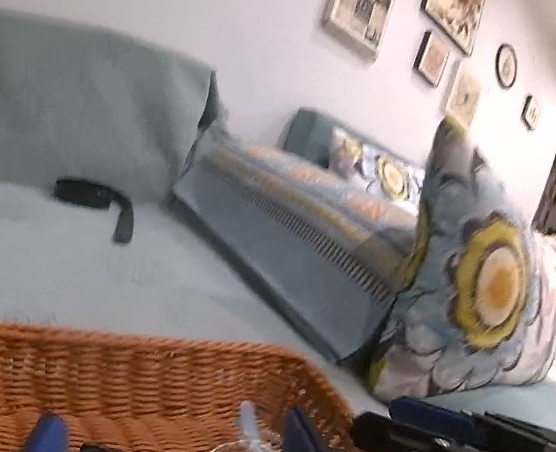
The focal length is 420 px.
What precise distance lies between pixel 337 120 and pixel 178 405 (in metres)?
1.334

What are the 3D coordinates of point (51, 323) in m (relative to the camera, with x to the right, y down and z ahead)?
(-0.221, 0.092, 0.356)

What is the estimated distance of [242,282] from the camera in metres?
0.749

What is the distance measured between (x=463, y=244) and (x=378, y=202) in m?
0.322

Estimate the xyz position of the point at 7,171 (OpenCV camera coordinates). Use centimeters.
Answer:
(-62.0, -15.7, 83.0)

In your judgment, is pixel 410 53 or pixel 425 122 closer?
pixel 410 53

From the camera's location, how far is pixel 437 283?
0.499m

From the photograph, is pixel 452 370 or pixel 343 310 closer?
pixel 452 370

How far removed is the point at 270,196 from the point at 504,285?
19.19 inches

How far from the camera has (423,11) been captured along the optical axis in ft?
5.546

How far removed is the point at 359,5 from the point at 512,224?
50.57 inches

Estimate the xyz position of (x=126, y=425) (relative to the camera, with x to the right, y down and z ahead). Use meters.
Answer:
(-0.104, 0.140, 0.255)

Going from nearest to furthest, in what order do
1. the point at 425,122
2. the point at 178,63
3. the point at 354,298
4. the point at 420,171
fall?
1. the point at 354,298
2. the point at 178,63
3. the point at 420,171
4. the point at 425,122

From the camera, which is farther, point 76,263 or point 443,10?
point 443,10

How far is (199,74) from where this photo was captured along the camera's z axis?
1146 millimetres

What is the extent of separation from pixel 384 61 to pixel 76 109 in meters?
1.271

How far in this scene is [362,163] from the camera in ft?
4.562

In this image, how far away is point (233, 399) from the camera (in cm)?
32.3

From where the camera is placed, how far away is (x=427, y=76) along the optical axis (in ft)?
5.914

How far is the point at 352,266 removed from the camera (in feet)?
2.094

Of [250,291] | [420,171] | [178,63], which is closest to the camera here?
[250,291]

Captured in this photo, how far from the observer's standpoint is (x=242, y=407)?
0.279m

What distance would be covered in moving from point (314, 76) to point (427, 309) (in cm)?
119.0
